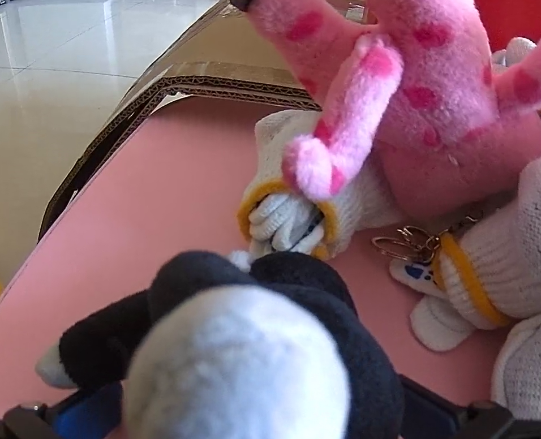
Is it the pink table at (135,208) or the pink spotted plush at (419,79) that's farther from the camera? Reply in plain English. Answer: Of the pink table at (135,208) and the pink spotted plush at (419,79), the more distant from the viewpoint is the pink table.
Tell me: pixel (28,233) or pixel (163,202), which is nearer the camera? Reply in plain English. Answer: Pixel (28,233) and pixel (163,202) differ in depth, and the closer of them is pixel (163,202).
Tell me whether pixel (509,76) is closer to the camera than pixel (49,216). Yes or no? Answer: Yes.
